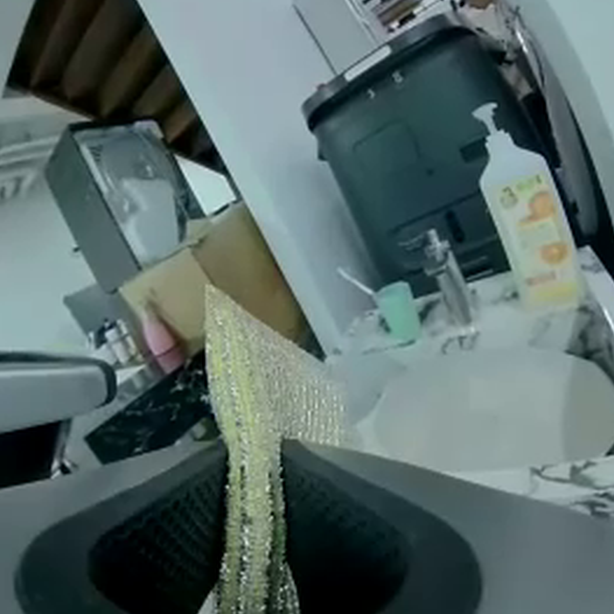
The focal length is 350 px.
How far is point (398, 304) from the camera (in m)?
0.606
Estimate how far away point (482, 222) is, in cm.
82.3
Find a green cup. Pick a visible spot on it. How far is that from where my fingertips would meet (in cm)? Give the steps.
Where the fingertips would meet: at (246, 431), depth ≈ 10.7 cm
Green cup: at (395, 302), depth ≈ 60.7 cm
Ahead = object depth − fingertip depth = 60.7 − 10.7 = 50.0 cm
Right of the fingertips ≈ 23.4 cm
Down from the fingertips ≈ 1.3 cm
Straight-line distance = √(ahead² + right² + down²) = √(50.0² + 23.4² + 1.3²) = 55.2 cm
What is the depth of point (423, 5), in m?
4.871
